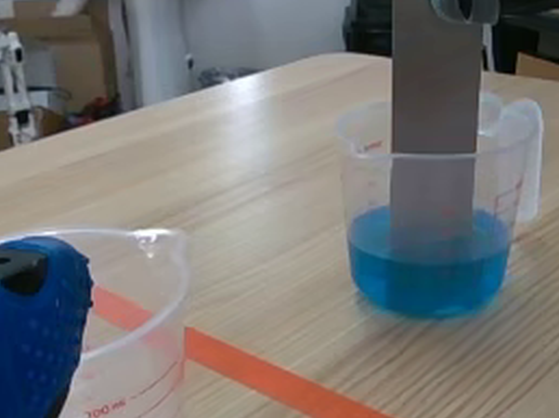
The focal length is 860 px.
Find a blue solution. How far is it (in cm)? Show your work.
Position in the image: (460, 273)
Edges: (352, 258), (505, 268)
Size in the image = sqrt((505 - 352)^2 + (268 - 258)^2) = 153 px
True size: about 7.3 cm
Distance = focal length * true size / size in the image = 860 * 7.3 / 153 = 41.0 cm
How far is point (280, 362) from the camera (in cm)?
38.0
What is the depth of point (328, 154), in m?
0.638
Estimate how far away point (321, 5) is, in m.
2.964
